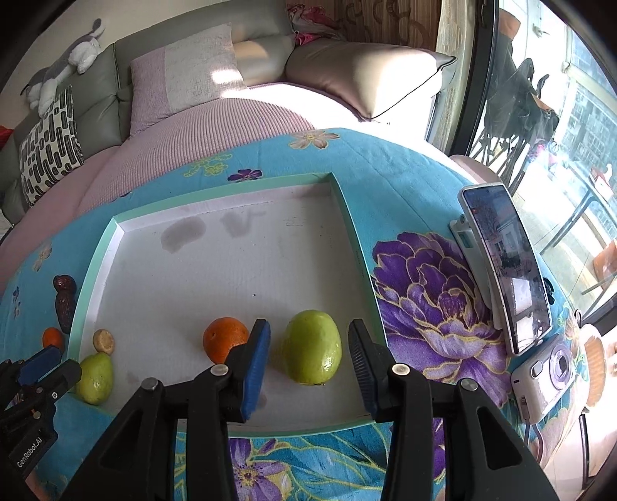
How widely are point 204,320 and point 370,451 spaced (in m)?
0.166

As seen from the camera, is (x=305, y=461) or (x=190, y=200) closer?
(x=305, y=461)

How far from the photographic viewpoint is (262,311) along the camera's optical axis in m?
0.186

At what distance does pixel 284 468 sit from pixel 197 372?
0.098 meters

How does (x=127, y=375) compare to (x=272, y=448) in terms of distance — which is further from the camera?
(x=127, y=375)

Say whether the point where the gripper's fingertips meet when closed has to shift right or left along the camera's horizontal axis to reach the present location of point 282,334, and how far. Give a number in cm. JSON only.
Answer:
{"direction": "left", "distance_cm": 2.0}

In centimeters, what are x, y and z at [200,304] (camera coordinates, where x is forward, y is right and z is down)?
(19.2, -9.4, 3.5)

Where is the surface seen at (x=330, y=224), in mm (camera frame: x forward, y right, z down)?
(234, 23, -40)

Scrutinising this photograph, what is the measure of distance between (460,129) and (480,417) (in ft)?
3.417

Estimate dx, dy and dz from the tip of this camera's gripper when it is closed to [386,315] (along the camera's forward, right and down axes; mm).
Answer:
(48, 62, 4)

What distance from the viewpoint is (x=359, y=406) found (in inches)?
5.57

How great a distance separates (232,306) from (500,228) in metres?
0.251

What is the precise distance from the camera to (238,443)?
0.421ft

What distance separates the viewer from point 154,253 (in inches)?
8.98

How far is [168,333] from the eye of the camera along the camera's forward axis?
0.176 meters

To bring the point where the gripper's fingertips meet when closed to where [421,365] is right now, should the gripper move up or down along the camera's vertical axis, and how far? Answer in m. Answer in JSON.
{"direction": "down", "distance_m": 0.039}

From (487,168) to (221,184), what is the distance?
0.854m

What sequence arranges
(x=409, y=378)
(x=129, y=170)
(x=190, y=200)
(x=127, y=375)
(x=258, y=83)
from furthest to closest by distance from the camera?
(x=258, y=83) > (x=129, y=170) > (x=190, y=200) > (x=127, y=375) > (x=409, y=378)

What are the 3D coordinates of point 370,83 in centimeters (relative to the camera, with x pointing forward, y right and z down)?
(38.7, 13.7, -39.2)

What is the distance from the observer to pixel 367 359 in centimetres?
8.5

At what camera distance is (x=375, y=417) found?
0.212 feet

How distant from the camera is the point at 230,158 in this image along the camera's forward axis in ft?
1.078

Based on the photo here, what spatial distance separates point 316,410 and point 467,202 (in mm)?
213

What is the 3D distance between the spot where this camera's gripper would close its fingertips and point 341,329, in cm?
5.2

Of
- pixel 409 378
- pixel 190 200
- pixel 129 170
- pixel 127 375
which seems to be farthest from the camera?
pixel 129 170

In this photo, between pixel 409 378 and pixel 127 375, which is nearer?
pixel 409 378

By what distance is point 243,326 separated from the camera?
0.157 m
